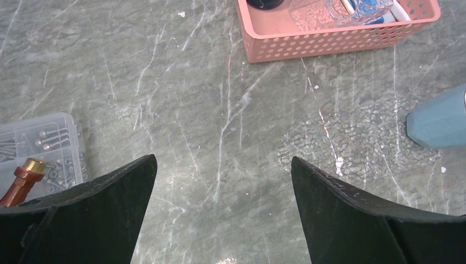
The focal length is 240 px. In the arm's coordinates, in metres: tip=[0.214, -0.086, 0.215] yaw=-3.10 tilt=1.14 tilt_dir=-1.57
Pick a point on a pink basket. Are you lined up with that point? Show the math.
Pink basket: pixel (276, 42)
Spot straight below the gripper: (214, 180)
Offset right in the image ≈ 0.078 m
Offset up in the image ≈ 0.186 m
Image right, in the arm's axes = (cos(yaw), sin(yaw)) = (cos(-3.10), sin(-3.10)) = (-0.999, -0.042)
Image up, in the arm's axes = (-sin(yaw), cos(yaw)) = (0.042, -0.999)
Move = offset right * image right + offset up * image up = 0.078 * (-0.999, -0.042) + 0.186 * (0.042, -0.999) = (-0.070, -0.189) m
Target = tip + move = (0.214, -0.086) + (-0.070, -0.189) = (0.144, -0.275) m
Length of the move = sqrt((-0.070)^2 + (-0.189)^2) = 0.202 m
Lined up (within 0.02 m)? 0.202 >= 0.02, so no
